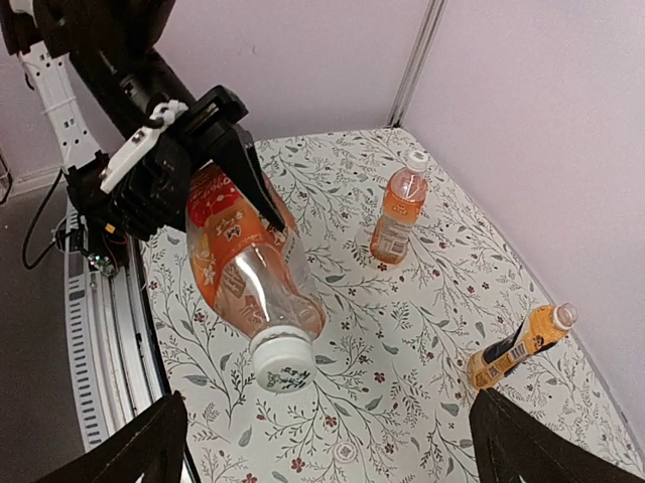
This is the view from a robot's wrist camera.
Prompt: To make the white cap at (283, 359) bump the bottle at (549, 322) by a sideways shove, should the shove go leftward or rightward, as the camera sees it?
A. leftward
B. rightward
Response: B

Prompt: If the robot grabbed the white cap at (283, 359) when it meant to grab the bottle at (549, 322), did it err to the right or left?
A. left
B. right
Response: A

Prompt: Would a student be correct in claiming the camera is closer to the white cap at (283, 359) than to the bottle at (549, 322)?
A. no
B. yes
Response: B

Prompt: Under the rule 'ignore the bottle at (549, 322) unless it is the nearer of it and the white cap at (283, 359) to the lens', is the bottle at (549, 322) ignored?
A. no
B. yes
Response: B

